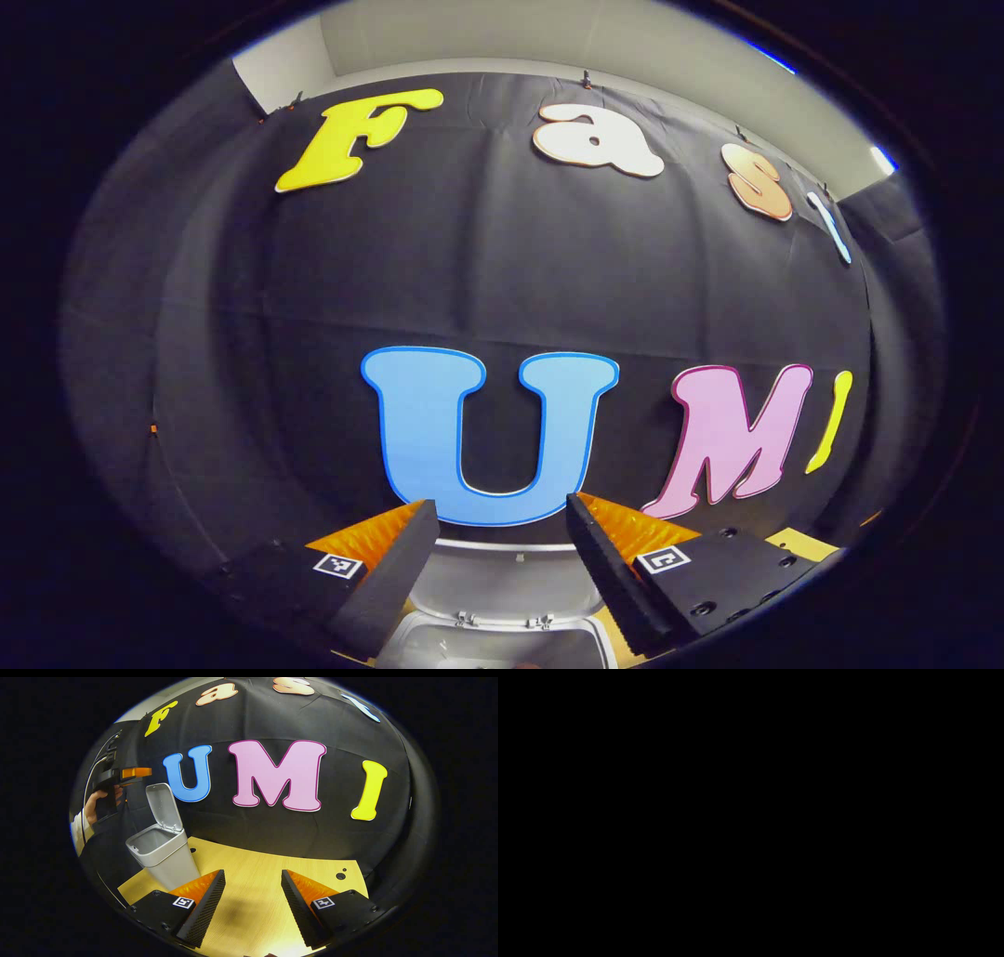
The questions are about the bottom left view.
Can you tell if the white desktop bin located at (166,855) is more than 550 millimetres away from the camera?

No

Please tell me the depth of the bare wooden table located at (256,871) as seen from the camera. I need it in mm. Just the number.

538

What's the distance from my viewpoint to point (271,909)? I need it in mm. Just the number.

337

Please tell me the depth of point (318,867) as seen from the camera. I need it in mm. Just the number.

520

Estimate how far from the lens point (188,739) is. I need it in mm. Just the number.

419

